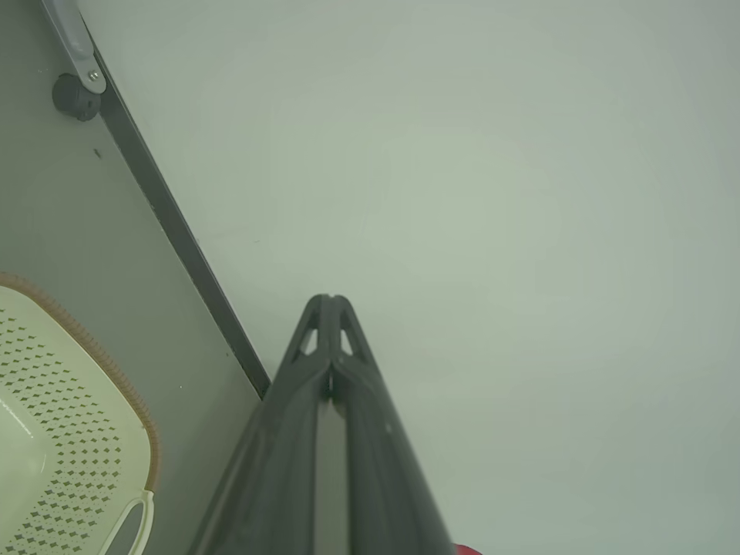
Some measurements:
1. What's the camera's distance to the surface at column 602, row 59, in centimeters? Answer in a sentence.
The estimated depth of the surface at column 602, row 59 from the camera is 50 centimeters.
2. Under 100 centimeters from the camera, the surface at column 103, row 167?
yep
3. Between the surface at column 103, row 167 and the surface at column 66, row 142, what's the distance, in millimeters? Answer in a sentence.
In the real scene, the surface at column 103, row 167 and the surface at column 66, row 142 are separated by 65 millimeters, point to point.
